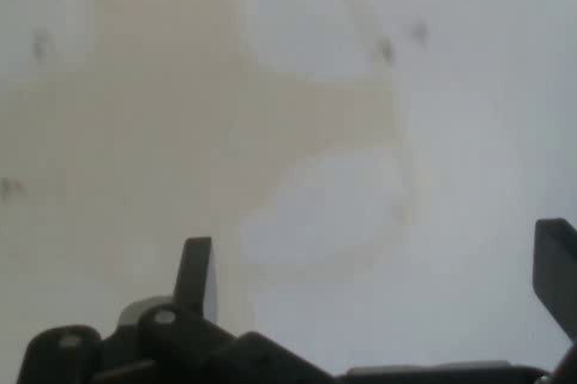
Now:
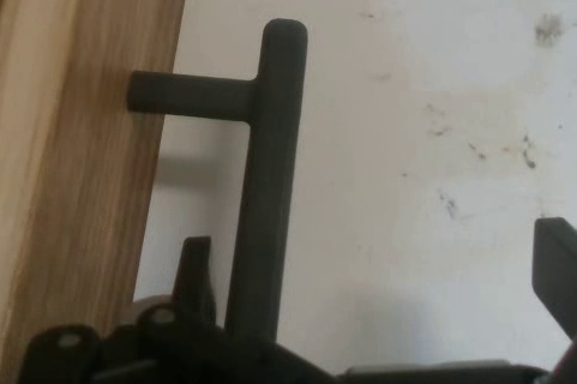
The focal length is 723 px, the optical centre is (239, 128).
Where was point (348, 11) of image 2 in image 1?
out of view
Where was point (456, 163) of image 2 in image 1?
out of view
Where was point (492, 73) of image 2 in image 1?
out of view
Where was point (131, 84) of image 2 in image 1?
out of view
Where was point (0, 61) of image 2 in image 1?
out of view
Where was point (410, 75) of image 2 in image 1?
out of view
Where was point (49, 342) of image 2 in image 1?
on the gripper
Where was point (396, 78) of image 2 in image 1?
out of view
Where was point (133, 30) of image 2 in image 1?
out of view
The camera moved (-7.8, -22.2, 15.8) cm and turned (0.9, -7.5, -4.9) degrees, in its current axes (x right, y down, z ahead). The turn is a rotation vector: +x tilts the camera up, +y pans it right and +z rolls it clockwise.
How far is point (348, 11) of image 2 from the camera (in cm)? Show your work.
Same point in image 1: out of view, so can't triangulate
Depth ≈ 30.8 cm
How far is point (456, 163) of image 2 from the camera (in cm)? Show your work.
Same point in image 1: out of view, so can't triangulate
Depth ≈ 28.2 cm
